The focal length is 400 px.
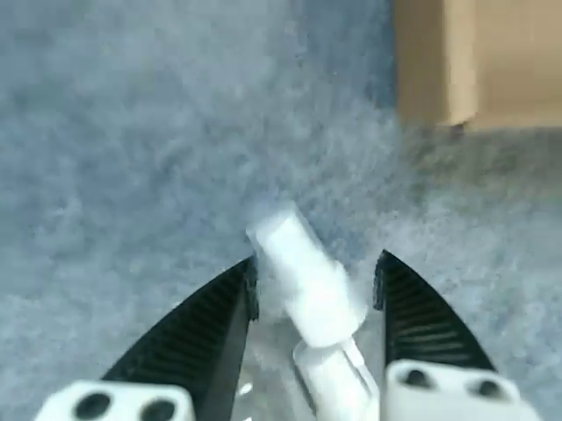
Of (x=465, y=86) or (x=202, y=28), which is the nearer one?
(x=465, y=86)

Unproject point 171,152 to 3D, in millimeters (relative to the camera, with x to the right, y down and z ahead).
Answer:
(-34, -18, 123)

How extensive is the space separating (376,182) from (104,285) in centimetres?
9.6

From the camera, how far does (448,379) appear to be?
7.7 cm

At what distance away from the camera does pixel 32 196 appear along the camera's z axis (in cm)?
12.8

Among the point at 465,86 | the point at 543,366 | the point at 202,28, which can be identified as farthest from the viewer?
the point at 543,366

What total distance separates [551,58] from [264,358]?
130 millimetres

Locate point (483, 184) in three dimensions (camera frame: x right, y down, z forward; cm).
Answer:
(6.2, -0.8, 12.3)

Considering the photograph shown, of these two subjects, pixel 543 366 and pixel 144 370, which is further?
pixel 543 366

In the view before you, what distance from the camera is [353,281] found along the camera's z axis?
132 millimetres

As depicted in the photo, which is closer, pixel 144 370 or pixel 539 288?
pixel 144 370

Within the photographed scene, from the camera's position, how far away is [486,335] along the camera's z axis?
0.136 meters

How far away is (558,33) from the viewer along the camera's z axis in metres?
0.111

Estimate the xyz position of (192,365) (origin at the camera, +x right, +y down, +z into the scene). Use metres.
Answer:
(-0.019, 0.034, 0.087)

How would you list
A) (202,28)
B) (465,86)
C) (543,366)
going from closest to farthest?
(465,86), (202,28), (543,366)

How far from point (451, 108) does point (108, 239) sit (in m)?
0.109

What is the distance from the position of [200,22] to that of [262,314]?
0.094 metres

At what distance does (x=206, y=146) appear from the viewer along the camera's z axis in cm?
12.2

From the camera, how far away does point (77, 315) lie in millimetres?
139

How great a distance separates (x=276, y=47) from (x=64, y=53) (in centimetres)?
6.2

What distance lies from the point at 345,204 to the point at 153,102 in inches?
2.63

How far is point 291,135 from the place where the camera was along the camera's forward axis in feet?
0.396

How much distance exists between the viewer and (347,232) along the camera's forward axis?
12.8 cm
